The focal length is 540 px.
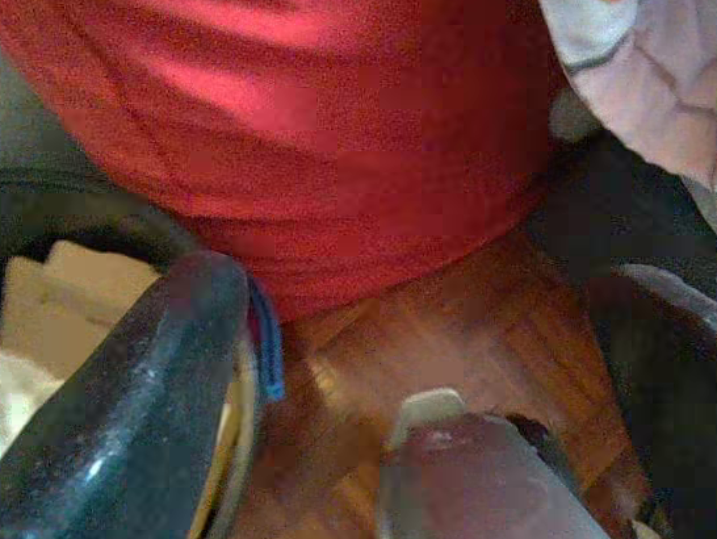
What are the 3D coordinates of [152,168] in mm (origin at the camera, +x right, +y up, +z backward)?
(-104, 51, -267)

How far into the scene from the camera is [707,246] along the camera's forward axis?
368 mm

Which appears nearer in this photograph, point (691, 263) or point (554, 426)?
point (691, 263)

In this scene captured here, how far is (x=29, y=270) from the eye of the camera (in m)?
0.381

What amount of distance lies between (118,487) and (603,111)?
292 mm

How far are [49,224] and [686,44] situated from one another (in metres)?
0.397

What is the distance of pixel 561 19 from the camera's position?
23.3 centimetres

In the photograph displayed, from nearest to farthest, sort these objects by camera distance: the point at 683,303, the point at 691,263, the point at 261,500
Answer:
the point at 683,303 < the point at 691,263 < the point at 261,500

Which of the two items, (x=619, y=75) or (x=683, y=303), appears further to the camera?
(x=619, y=75)

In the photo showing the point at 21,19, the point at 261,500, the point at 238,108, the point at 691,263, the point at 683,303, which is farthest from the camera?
the point at 261,500

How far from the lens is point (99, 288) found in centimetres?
37.6

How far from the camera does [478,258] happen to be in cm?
60.9

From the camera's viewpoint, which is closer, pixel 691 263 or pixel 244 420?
pixel 244 420

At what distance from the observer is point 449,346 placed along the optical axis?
0.583 meters

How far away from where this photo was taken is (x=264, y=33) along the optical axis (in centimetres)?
20.5

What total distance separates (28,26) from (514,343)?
52.2 centimetres

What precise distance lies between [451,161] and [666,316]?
0.980 ft

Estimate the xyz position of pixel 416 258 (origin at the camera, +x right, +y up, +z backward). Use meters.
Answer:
(0.055, 0.011, -0.502)

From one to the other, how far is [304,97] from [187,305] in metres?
0.191

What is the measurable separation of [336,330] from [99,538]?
0.529 metres

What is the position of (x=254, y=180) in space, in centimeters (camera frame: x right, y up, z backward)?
(-5.7, 4.9, -28.9)

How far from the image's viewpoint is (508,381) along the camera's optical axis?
22.58 inches

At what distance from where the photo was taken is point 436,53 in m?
0.264
